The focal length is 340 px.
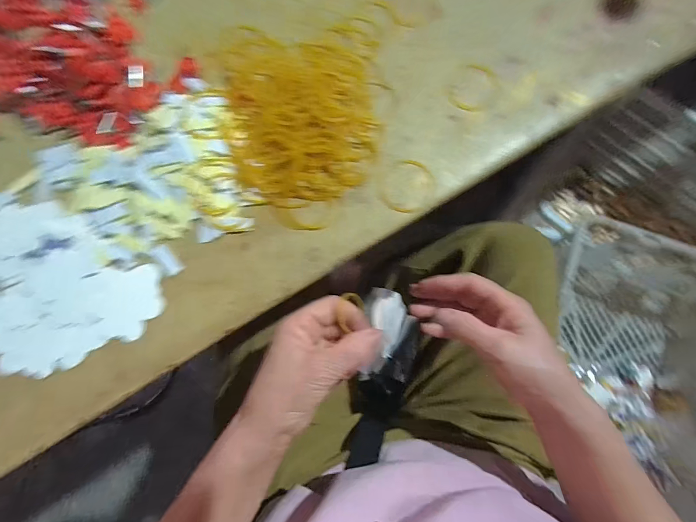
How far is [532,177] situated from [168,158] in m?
1.084

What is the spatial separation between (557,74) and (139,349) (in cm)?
44.6

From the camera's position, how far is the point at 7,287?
27.7cm

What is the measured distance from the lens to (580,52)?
32.1 cm

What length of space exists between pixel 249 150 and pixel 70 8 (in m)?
0.208

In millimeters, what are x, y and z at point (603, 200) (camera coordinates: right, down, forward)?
(781, -187, 1038)

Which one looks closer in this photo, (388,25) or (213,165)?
(213,165)

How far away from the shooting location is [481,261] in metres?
0.473

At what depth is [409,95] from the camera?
1.030 feet

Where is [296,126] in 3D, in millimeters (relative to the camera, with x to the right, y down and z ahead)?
(-44, -115, 290)

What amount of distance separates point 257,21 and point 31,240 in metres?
0.275

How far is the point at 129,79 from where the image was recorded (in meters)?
0.301

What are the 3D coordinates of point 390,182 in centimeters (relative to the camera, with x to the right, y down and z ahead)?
(3.8, -7.1, 30.3)

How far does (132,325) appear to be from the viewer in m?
0.279

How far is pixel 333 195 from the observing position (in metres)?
0.297

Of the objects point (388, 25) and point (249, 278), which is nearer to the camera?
point (249, 278)

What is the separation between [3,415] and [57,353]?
0.064m

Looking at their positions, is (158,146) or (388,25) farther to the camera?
(388,25)

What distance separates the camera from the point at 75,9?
0.999ft

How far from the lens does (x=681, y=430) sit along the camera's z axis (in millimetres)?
608

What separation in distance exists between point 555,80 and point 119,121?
0.400 meters
